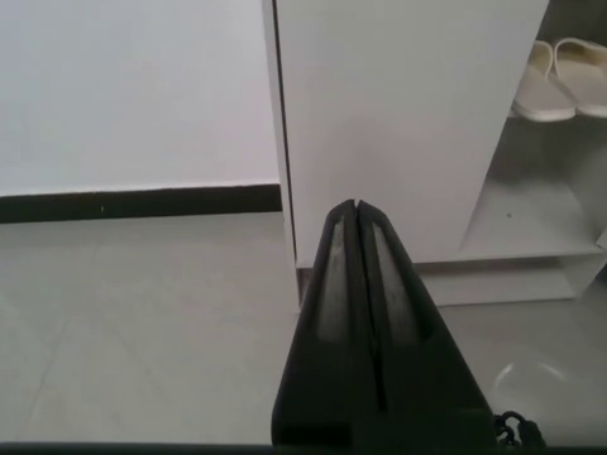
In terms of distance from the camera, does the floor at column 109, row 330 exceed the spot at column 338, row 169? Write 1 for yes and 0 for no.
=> 1
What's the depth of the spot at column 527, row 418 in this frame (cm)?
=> It's about 53.3 cm away.
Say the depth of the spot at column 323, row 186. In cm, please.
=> Depth: 45.0 cm.
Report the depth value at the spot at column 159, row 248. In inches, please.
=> Roughly 28.8 in from the viewpoint.
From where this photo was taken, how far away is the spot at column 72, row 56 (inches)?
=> 23.2 in from the camera.
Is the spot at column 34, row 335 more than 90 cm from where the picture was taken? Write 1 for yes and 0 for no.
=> 0
